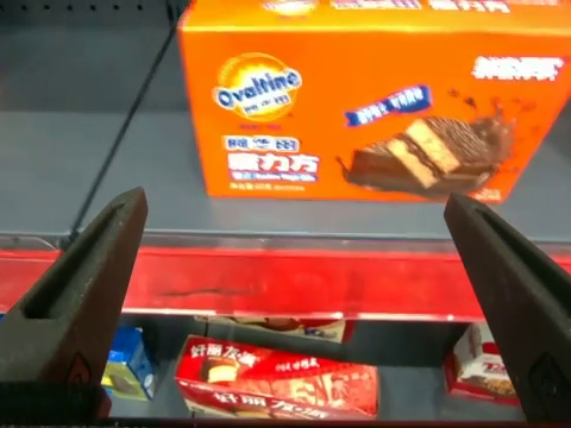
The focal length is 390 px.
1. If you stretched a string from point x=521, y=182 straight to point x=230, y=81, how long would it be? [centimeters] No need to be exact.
approximately 19 cm
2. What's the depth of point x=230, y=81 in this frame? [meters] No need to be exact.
approximately 0.18 m
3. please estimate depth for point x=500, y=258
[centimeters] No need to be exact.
approximately 9 cm
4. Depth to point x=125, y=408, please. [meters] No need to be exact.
approximately 0.54 m
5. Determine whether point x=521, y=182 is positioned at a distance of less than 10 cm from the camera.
no
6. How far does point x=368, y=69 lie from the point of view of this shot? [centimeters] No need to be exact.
approximately 17 cm
